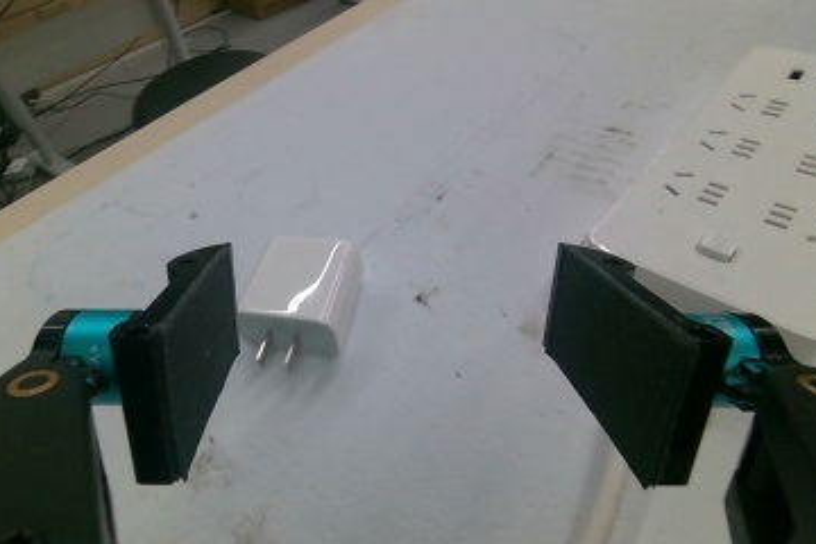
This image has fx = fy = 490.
1. the white plug adapter at pixel [298, 304] how wide
Use centimetres. Reply in plain English.
For the white plug adapter at pixel [298, 304], the width is 5.0 cm.
2. What distance separates the white plug adapter at pixel [298, 304] from the camera? Use centimetres. Reply in plain English.
The estimated depth of the white plug adapter at pixel [298, 304] from the camera is 20.9 cm.
